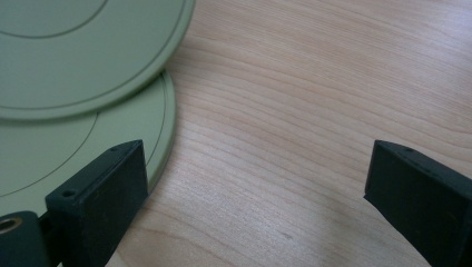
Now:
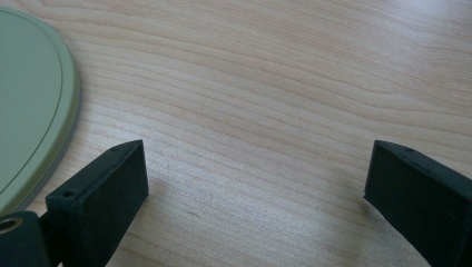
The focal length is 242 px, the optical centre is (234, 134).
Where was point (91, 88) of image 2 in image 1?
[185, 106]
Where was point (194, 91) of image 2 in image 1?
[278, 116]
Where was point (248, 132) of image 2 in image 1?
[331, 160]
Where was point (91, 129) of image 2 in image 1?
[188, 145]
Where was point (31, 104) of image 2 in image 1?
[140, 119]
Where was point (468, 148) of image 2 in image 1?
out of view
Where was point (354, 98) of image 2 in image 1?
[431, 134]
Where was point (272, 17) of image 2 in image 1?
[344, 49]
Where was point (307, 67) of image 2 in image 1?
[383, 100]
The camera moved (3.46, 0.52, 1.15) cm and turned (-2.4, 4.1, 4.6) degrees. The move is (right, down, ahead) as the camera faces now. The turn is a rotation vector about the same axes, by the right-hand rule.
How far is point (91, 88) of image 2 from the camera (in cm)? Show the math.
Same point in image 1: (185, 106)
Lens distortion: small
Without the rotation = (185, 106) rotated by (2.4, -4.1, -4.6) degrees = (164, 100)
Disparity in x = 164 - 91 = 73 px
Pixels from centre = 164 - 234 = -70 px
Depth = (focal length × move right - pixels from centre × move ahead) / disparity = (242 × 3.46 - (-70) × 1.15) / 73 = (837.32 - (-80.5)) / 73 = 917.82 / 73 = 12.6 cm
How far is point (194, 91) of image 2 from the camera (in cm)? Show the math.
Same point in image 1: (278, 116)
Lens distortion: small
Without the rotation = (278, 116) rotated by (2.4, -4.1, -4.6) degrees = (259, 103)
Disparity in x = 259 - 194 = 65 px
Pixels from centre = 259 - 234 = 25 px
Depth = (focal length × move right - pixels from centre × move ahead) / disparity = (242 × 3.46 - 25 × 1.15) / 65 = (837.32 - 28.75) / 65 = 808.57 / 65 = 12.4 cm
